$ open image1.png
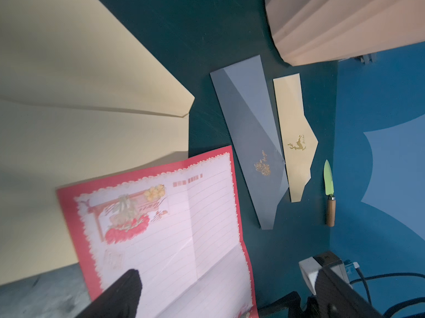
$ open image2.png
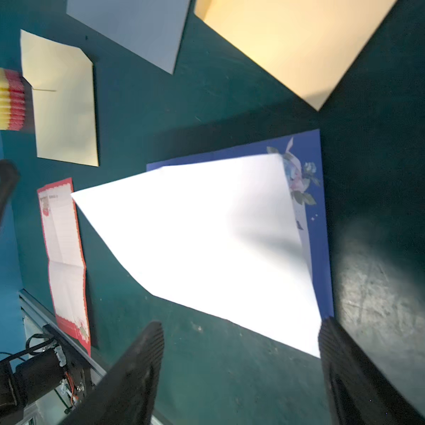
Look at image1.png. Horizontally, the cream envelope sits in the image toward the left.
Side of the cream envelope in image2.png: right.
